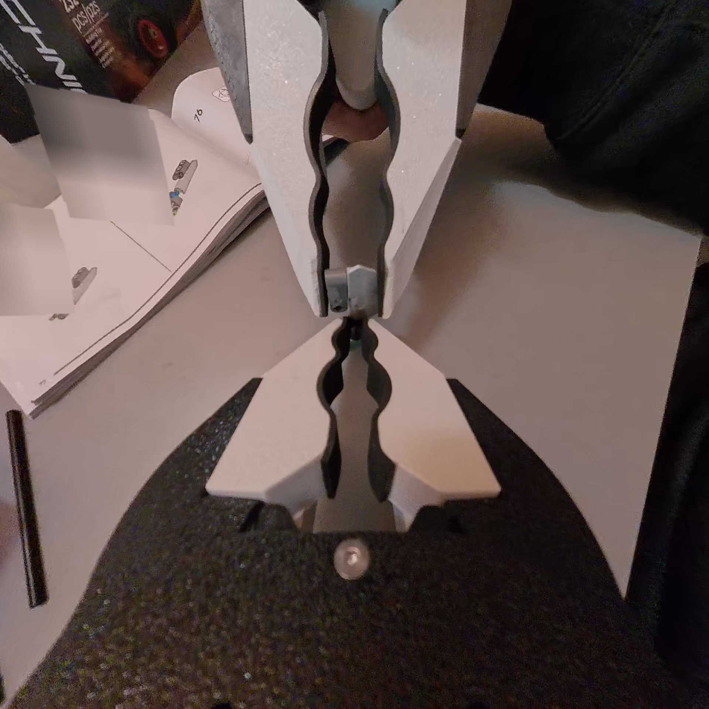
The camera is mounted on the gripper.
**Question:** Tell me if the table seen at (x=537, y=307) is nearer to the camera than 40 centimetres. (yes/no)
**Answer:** yes

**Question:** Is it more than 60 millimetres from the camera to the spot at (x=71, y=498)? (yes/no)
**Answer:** yes

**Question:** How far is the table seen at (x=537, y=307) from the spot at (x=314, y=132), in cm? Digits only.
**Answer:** 14.5

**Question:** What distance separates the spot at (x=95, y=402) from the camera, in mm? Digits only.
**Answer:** 160

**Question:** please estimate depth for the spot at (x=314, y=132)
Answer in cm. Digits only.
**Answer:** 10.5

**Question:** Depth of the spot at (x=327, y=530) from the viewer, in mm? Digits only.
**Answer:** 136

